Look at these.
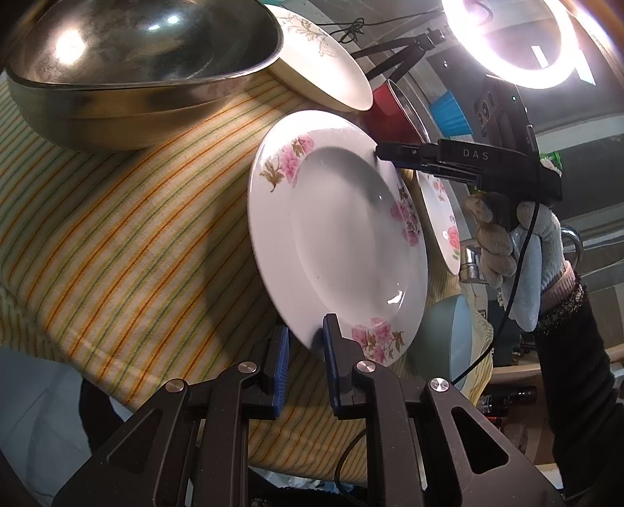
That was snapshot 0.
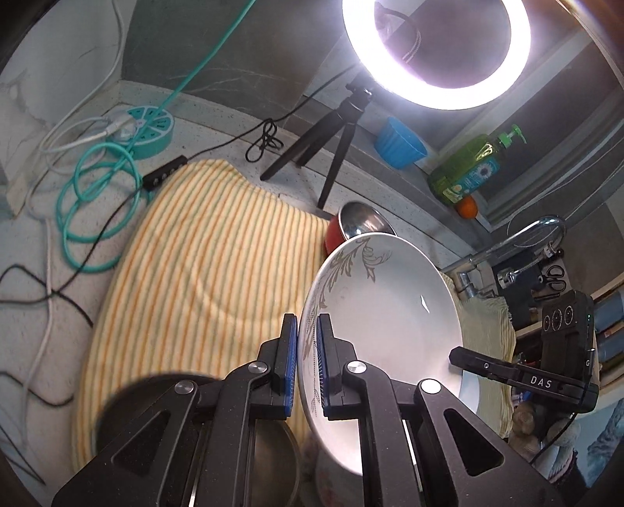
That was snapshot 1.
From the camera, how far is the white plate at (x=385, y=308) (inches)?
7.3 inches

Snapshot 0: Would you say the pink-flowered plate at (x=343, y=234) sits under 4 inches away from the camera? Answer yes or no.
no

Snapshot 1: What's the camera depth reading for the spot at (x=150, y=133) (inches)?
10.4 inches

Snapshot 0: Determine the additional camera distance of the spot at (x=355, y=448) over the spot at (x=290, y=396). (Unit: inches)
1.1 inches

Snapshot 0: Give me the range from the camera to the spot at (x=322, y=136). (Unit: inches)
6.3 inches

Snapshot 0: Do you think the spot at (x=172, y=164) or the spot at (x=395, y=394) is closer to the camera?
the spot at (x=395, y=394)

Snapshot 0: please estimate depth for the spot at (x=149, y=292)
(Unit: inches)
3.8 inches

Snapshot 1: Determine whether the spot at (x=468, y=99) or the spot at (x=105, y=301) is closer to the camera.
the spot at (x=105, y=301)

